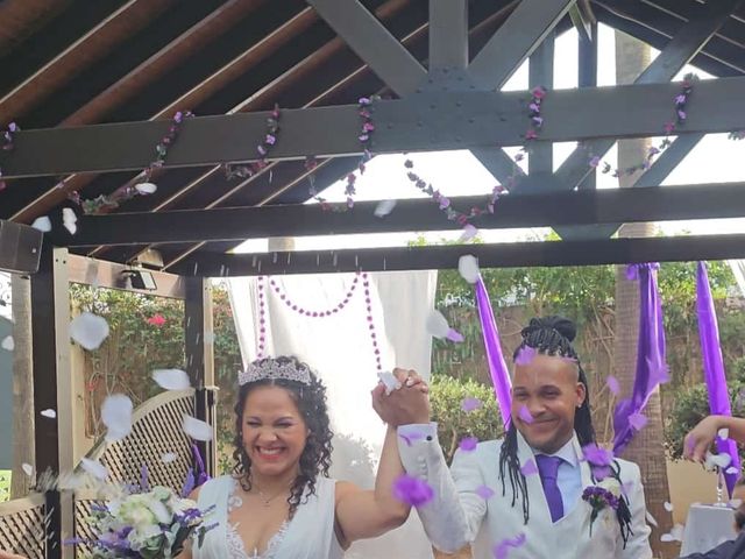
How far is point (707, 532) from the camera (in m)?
4.680
